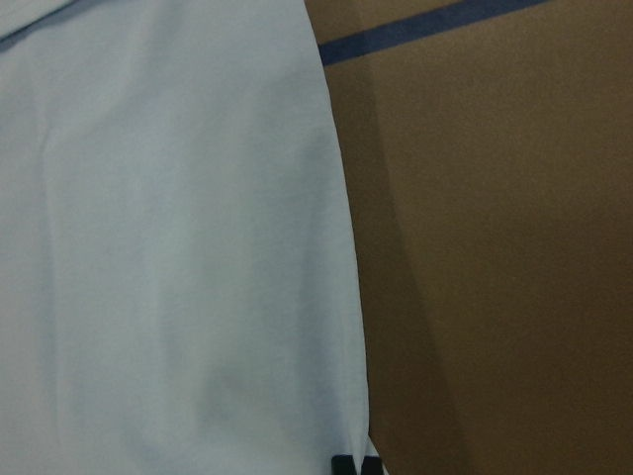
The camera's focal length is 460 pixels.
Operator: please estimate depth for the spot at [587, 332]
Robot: 15.0 centimetres
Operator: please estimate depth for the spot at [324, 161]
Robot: 18.1 centimetres
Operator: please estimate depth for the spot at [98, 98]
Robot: 21.5 centimetres
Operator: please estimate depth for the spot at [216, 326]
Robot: 18.1 centimetres
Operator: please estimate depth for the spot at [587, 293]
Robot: 15.2 centimetres
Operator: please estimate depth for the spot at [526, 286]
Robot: 15.8 centimetres
